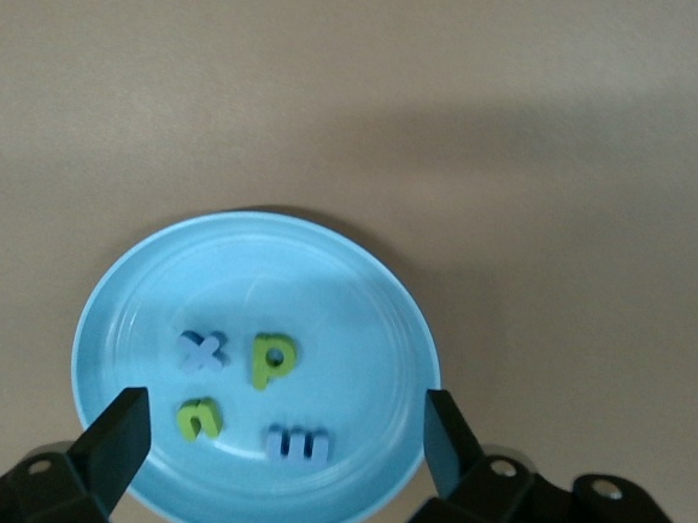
* **jaw alignment to the blue plate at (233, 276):** left 0.036 meters and up 0.033 meters
* **the small green letter at (273, 351) lateral side relative to the gripper:** left
* **the small green letter at (273, 351) depth along approach from the gripper tips:** 0.102 meters
